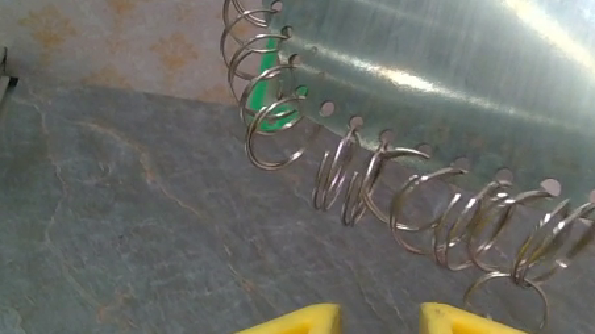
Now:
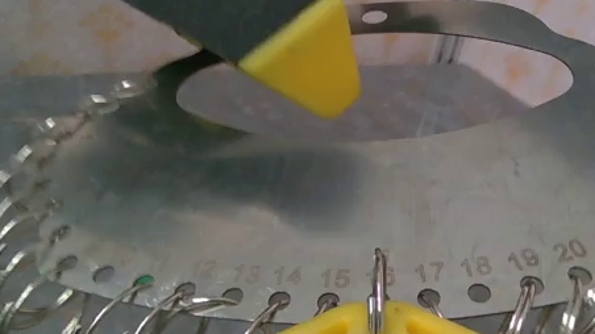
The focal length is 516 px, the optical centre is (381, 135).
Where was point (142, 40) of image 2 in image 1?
[202, 71]
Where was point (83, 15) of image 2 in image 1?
[155, 40]
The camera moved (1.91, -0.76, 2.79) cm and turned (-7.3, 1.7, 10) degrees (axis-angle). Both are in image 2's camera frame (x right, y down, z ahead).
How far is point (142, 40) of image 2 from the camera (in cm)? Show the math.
Same point in image 1: (202, 71)
Lens distortion: small
With the camera's turn undone = (202, 71) rotated by (7.3, -1.7, -10) degrees = (166, 37)
Shift in x = 166 - 142 = 24 px
Pixels from centre = 166 - 381 = -215 px
Depth = (focal length * move right - pixels from centre * move ahead) / shift = (516 * 1.91 - (-215) * 2.79) / 24 = (985.56 - (-599.85)) / 24 = 1585.41 / 24 = 66.1 cm
